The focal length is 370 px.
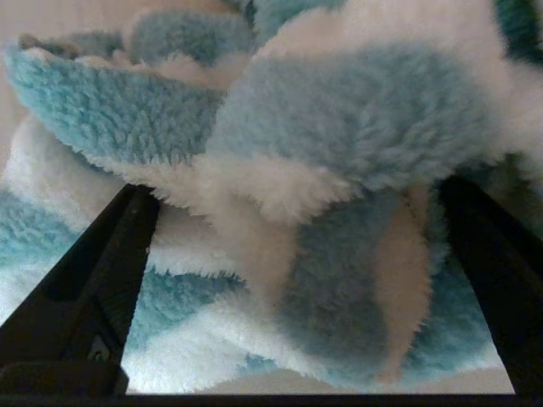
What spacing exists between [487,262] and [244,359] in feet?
0.283

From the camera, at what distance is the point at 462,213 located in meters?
0.097

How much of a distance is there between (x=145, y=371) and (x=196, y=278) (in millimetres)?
44

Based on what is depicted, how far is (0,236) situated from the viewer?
4.78 inches

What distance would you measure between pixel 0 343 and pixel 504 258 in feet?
0.336

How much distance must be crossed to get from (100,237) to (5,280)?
67 mm

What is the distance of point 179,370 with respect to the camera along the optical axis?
0.132 metres

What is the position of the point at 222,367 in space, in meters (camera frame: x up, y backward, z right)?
(-0.060, -0.132, -0.018)

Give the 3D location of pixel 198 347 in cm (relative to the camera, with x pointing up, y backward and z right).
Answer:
(-5.1, -12.8, -2.6)

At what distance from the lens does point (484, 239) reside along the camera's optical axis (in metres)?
0.088

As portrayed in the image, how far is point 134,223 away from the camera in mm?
95

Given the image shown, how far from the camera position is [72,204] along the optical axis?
0.115 meters

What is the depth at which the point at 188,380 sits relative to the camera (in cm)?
13.3

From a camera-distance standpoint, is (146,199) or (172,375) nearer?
(146,199)

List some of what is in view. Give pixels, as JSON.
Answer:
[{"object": "cloth", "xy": [350, 108]}]

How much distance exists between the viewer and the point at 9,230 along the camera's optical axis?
12.1 cm
